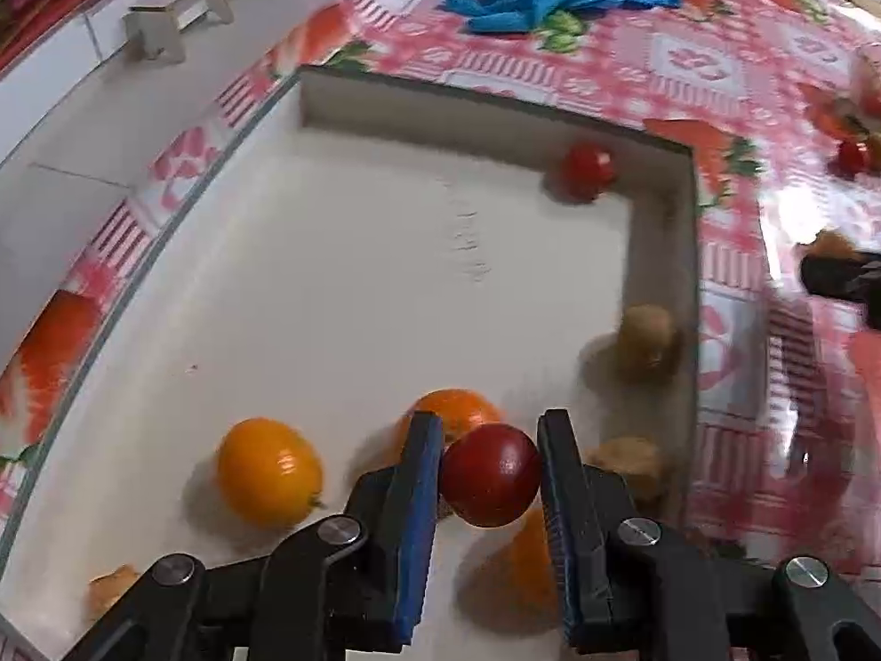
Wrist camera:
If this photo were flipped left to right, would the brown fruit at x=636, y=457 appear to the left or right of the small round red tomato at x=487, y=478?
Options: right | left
left
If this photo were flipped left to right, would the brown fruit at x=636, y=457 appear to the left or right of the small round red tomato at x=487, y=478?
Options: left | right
left
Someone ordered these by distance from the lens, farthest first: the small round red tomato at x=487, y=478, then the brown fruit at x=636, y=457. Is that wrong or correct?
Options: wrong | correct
wrong
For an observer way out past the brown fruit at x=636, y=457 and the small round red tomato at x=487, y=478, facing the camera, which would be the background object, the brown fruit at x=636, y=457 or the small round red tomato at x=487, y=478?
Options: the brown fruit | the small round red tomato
the small round red tomato
